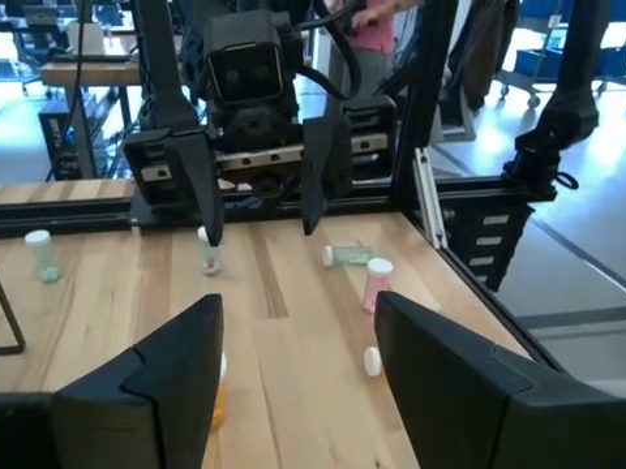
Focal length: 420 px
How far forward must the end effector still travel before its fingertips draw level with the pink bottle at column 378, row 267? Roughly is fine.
32 centimeters.
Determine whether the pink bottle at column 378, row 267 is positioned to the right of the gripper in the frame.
Yes.
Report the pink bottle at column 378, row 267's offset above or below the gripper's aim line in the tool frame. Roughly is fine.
Down by 13 centimeters.
